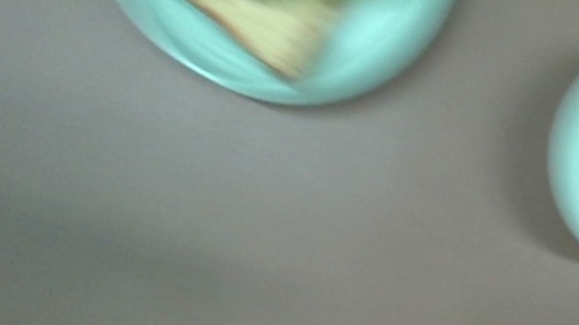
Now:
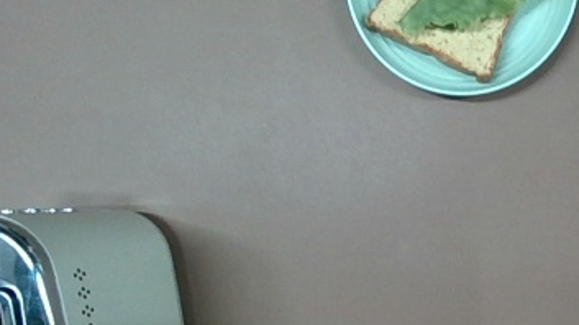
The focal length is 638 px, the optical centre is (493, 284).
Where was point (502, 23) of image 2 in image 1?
[327, 8]
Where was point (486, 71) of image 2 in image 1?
[292, 69]
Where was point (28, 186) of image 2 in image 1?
out of view
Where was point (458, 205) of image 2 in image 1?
[213, 245]
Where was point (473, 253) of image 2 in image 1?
[219, 316]
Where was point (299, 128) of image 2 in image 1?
[2, 74]
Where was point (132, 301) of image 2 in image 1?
out of view
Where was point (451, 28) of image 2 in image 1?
out of view
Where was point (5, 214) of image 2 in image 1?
out of view
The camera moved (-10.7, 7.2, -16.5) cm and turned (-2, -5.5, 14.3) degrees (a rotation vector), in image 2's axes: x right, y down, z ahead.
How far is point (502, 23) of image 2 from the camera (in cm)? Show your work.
Match in image 1: (327, 8)
Lens distortion: small
Corrected for the turn = (327, 8) rotated by (2, 5.5, -14.3) degrees = (324, 31)
Shift in x = 324 - 502 = -178 px
Pixels from centre = 324 - 493 = -169 px
Depth = (focal length · move right - pixels from centre · move ahead) / shift = (638 · (-10.7) - (-169) · (-16.5)) / (-178) = (-6826.6 - 2788.5) / (-178) = -9615.1 / (-178) = 54.0 cm
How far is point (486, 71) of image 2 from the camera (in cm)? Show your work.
Match in image 1: (292, 69)
Lens distortion: small
Corrected for the turn = (292, 69) rotated by (2, 5.5, -14.3) degrees = (307, 99)
Shift in x = 307 - 486 = -179 px
Pixels from centre = 307 - 493 = -186 px
Depth = (focal length · move right - pixels from centre · move ahead) / shift = (638 · (-10.7) - (-186) · (-16.5)) / (-179) = (-6826.6 - 3069) / (-179) = -9895.6 / (-179) = 55.3 cm
